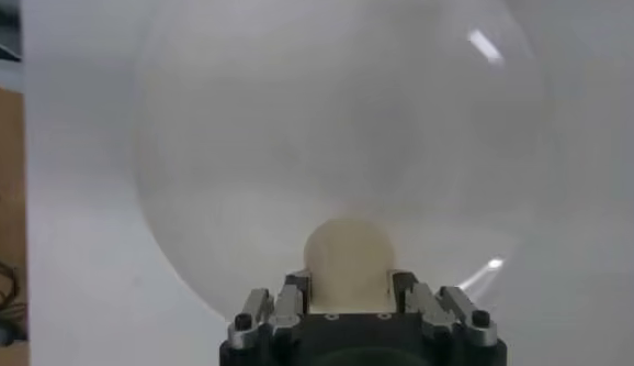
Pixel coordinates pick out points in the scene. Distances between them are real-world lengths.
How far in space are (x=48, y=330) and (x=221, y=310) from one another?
0.139 m

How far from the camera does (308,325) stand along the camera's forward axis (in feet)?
0.504

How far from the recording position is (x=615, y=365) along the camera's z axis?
324 millimetres

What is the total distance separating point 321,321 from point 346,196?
146mm

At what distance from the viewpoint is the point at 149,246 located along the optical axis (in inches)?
11.42

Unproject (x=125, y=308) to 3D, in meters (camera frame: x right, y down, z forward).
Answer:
(-0.154, 0.101, 0.292)

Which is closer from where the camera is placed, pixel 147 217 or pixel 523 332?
pixel 147 217

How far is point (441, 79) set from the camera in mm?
284

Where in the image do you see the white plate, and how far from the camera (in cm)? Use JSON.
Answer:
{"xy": [309, 120], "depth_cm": 28.5}

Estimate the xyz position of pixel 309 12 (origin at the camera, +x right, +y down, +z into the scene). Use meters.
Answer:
(-0.005, -0.126, 0.273)

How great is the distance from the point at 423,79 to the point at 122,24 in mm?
231

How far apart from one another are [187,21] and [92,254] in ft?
0.628

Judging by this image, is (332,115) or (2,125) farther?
(2,125)

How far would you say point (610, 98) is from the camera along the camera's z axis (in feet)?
0.983

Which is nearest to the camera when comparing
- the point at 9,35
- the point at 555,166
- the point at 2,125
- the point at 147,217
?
the point at 147,217

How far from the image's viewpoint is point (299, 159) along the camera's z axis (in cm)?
28.8

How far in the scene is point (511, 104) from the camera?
27.9cm

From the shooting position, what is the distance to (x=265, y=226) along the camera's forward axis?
0.291 meters
